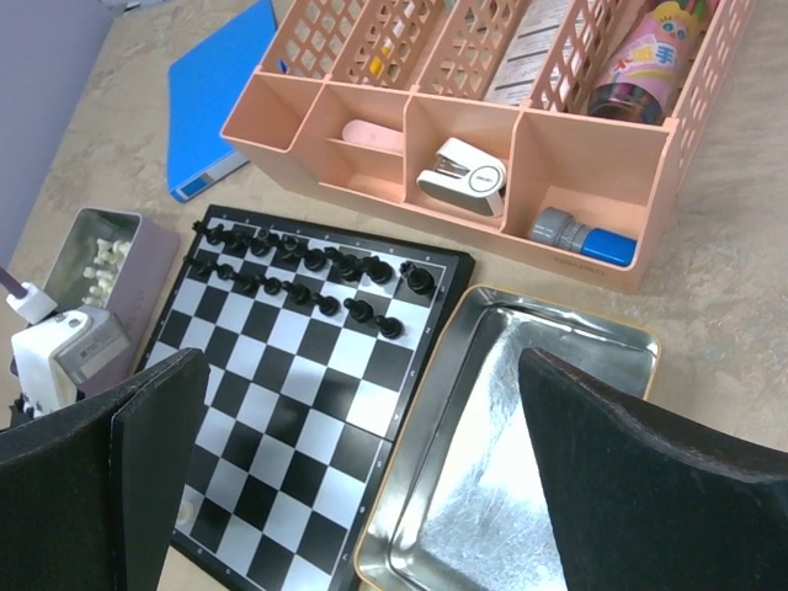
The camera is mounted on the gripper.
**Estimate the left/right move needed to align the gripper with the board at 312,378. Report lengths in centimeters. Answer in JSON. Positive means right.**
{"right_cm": -4.0}

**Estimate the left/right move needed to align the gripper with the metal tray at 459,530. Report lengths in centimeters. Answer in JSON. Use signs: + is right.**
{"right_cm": 6.0}

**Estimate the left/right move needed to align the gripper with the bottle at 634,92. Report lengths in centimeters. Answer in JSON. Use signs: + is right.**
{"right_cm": 16.8}

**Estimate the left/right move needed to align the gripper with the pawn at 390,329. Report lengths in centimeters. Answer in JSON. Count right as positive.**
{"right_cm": 1.8}

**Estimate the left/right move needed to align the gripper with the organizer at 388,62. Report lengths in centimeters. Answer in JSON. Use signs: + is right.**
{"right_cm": 2.0}

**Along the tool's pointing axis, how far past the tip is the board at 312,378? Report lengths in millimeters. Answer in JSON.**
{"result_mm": 127}

